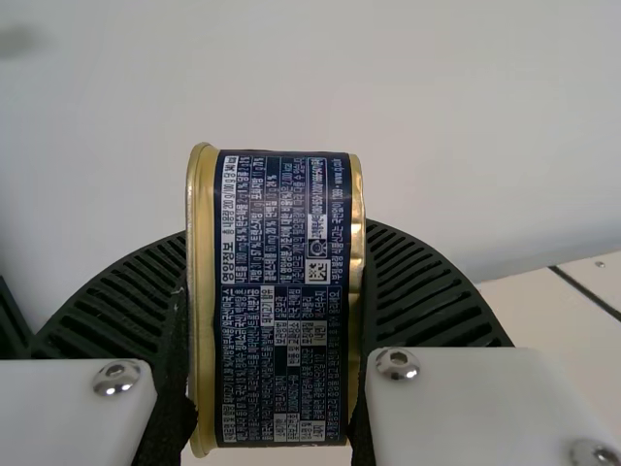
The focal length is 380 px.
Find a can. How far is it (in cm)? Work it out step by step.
Location: (273, 308)
Edges: (275, 151), (275, 445)
Size in the image = 445 − 151 = 294 px
Actual size ≈ 8.0 cm
Depth = focal length × actual size / size in the image = 380 × 8.0 / 294 = 10.3 cm
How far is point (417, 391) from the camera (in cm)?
6.2
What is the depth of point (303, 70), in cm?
37.3
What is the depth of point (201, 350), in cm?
9.8
